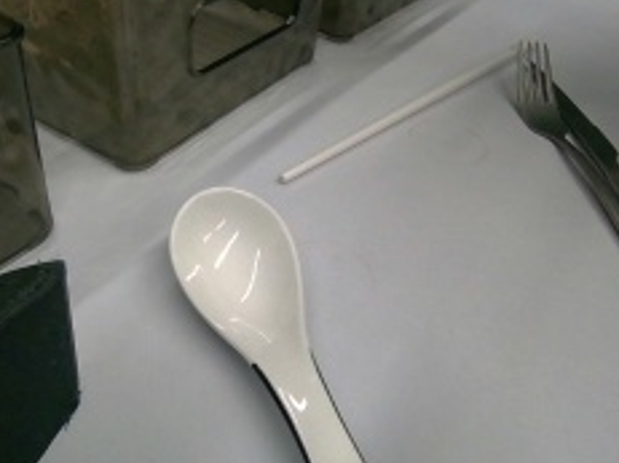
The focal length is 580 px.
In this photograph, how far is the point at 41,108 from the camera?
25.2 cm

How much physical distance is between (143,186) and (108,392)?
0.096 m

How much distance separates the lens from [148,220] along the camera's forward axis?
0.742 feet

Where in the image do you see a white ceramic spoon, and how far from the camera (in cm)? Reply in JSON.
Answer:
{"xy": [237, 255], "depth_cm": 21.1}

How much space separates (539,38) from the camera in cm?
40.8

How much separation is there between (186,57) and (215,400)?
0.138 metres

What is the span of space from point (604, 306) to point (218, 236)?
0.151 metres

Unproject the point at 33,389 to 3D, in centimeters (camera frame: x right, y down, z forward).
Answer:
(-3.5, 2.0, 7.4)

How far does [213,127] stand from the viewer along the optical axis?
0.909 ft

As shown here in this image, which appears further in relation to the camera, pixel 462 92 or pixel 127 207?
pixel 462 92

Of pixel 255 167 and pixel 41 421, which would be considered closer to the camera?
pixel 41 421

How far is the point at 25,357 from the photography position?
0.235 ft

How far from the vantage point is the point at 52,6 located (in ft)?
0.692

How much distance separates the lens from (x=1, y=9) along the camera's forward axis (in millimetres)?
229

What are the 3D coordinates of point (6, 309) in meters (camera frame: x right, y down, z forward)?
(-0.036, 0.009, 0.069)

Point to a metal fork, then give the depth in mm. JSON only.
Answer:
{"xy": [539, 108], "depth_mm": 328}

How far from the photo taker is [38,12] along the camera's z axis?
0.712 feet

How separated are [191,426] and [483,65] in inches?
11.33

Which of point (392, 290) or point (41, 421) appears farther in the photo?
point (392, 290)
